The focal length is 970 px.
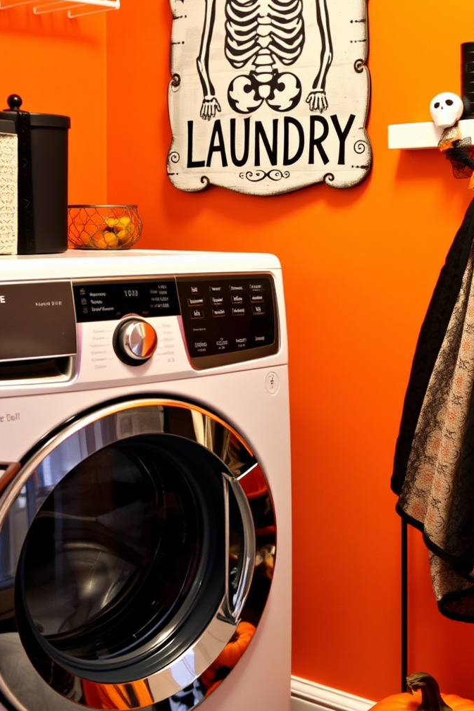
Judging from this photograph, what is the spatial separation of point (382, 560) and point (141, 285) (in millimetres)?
882

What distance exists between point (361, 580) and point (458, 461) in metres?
0.51

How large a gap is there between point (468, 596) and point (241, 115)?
45.5 inches

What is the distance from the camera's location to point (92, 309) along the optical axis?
1497 mm

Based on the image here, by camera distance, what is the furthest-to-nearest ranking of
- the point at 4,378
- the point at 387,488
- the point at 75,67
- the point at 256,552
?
the point at 75,67 → the point at 387,488 → the point at 256,552 → the point at 4,378

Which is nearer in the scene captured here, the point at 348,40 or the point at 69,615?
the point at 69,615

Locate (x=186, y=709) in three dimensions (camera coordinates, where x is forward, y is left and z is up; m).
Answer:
(1.63, 0.08, -0.58)

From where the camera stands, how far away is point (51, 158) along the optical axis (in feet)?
5.99

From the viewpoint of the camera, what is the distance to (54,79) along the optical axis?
2.40 meters

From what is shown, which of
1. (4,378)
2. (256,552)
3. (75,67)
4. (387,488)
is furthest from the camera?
(75,67)

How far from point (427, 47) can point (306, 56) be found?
0.29 metres

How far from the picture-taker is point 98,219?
7.04 ft

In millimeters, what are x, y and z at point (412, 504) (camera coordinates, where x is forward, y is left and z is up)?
(1871, -337, -285)

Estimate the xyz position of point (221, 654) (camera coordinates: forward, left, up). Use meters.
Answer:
(1.68, 0.03, -0.51)

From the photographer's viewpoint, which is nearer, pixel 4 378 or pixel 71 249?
pixel 4 378

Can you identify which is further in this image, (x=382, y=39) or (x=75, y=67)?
(x=75, y=67)

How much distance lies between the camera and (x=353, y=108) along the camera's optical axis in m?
2.04

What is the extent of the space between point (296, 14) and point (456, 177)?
1.82ft

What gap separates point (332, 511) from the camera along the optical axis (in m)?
2.16

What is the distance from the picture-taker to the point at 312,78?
209 centimetres

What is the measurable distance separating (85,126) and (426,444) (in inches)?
49.0

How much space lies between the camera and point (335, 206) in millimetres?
2102

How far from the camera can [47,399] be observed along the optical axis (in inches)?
56.0
